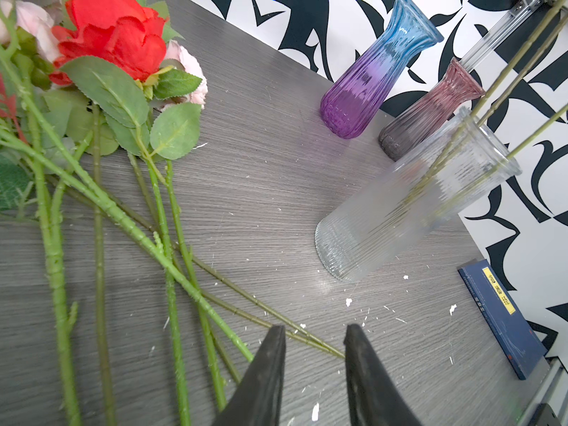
In a horizontally mirrored copy of this shot, the vase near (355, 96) sits on which side of the red rose near (118, 33), right or left?
A: right
B: left
=> B
Which way would a fan aimed from the red rose near (118, 33) at the vase push the air, right or left as seen by the camera?
A: left
B: right
=> B
